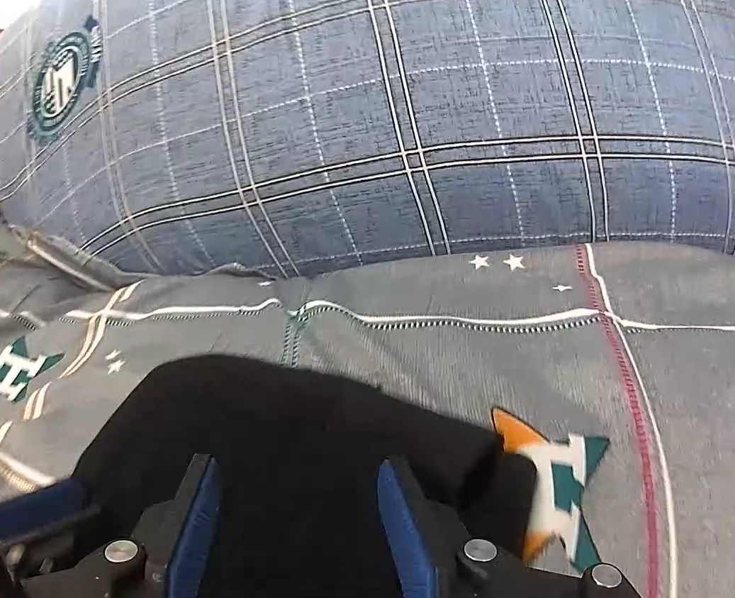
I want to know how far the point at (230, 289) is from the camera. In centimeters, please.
41.7cm.
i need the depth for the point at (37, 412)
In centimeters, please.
28.5cm.
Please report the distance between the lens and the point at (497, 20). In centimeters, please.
32.0cm.
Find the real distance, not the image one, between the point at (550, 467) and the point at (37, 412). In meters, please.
0.379m.
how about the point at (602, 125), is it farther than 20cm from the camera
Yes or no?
Yes.
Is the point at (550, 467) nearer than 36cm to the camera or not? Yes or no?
Yes.
